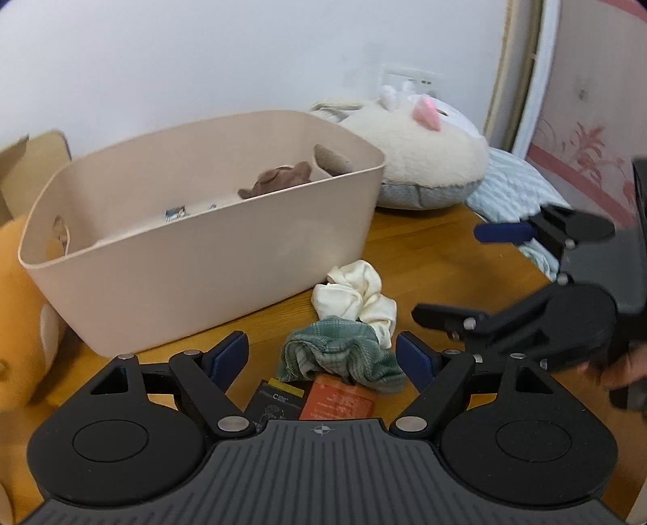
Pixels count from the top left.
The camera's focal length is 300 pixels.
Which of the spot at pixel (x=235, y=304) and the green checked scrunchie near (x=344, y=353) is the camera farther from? Of the spot at pixel (x=235, y=304) and the green checked scrunchie near (x=344, y=353), the more distant from the viewpoint is the spot at pixel (x=235, y=304).
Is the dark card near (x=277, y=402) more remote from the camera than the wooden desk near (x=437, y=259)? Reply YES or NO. NO
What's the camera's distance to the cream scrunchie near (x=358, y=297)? Along the camera's viewing axis, the cream scrunchie near (x=358, y=297) is 226 millimetres out.
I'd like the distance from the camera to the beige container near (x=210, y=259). The beige container near (x=210, y=259) is at a depth of 176 millimetres.
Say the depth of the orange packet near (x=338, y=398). The orange packet near (x=338, y=398) has a depth from the camera of 151 millimetres.
